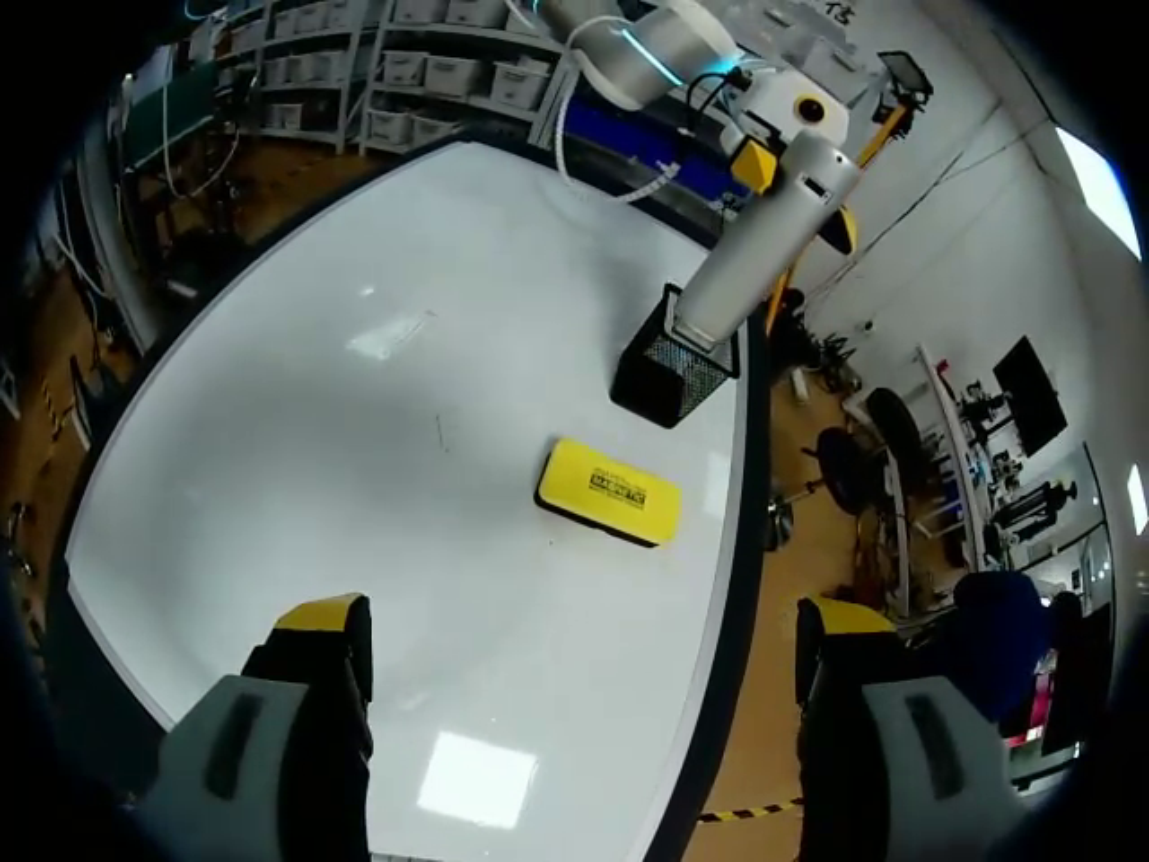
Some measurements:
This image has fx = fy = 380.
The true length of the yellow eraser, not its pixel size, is eleven centimetres.
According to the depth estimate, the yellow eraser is twenty-seven centimetres from the camera.
